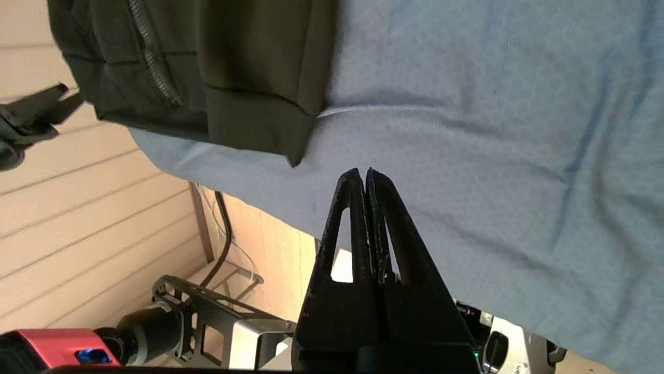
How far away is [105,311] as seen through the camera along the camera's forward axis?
141.4 centimetres

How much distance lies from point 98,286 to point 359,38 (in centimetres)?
157.2

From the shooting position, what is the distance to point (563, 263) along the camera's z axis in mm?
230

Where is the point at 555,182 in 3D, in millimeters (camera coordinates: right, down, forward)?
(142, -5, 212)

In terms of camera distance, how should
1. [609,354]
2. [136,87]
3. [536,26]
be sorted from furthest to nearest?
[136,87] → [609,354] → [536,26]

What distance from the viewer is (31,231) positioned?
42.80 inches

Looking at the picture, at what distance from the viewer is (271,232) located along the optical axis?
1.566 m

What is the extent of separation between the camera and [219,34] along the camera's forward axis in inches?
10.00

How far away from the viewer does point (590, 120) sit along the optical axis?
7.45 inches

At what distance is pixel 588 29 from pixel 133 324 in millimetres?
658

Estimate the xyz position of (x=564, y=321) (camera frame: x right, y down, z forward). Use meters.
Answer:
(0.180, 0.103, 0.257)

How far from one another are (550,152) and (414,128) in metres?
0.089

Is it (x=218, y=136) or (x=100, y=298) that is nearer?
(x=218, y=136)

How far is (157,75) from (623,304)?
0.441 metres

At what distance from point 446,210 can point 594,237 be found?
3.74 inches

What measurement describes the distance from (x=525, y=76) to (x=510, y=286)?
6.39 inches

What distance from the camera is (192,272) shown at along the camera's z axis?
176.7cm

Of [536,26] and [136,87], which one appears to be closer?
[536,26]

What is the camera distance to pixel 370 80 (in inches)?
9.94

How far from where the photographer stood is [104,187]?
1257mm

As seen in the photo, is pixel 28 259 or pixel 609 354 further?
pixel 28 259

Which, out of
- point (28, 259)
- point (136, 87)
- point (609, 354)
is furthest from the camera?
point (28, 259)

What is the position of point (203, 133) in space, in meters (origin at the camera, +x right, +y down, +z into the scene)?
(-0.143, -0.062, 0.365)
